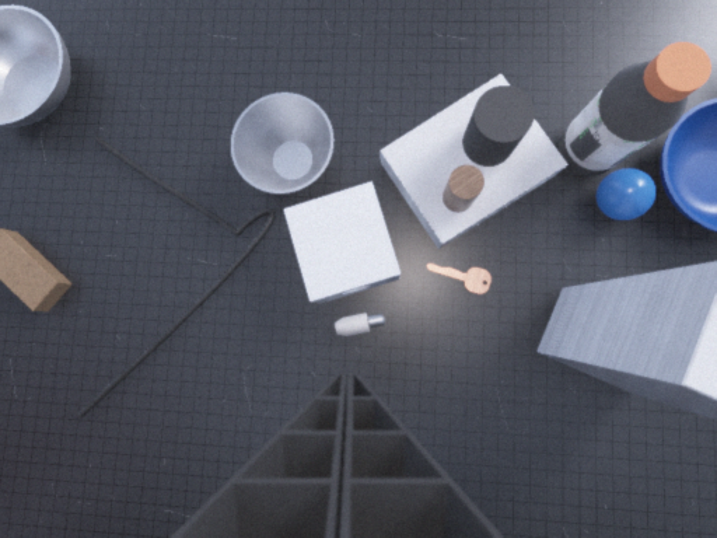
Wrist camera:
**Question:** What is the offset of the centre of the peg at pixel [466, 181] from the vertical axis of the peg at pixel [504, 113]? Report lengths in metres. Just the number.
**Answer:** 0.051

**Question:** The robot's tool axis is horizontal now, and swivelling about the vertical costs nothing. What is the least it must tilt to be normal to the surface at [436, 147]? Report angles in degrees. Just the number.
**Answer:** 90

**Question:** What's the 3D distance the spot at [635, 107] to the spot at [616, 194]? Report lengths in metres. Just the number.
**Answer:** 0.076

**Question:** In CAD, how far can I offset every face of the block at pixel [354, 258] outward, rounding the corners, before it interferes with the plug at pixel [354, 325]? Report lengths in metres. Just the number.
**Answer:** 0.017

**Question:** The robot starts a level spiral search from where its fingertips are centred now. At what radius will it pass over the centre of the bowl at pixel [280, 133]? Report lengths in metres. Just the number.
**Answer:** 0.179

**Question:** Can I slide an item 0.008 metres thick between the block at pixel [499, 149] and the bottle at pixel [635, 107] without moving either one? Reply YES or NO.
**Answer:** YES

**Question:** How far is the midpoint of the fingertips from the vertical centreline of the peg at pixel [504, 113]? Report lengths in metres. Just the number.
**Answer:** 0.192

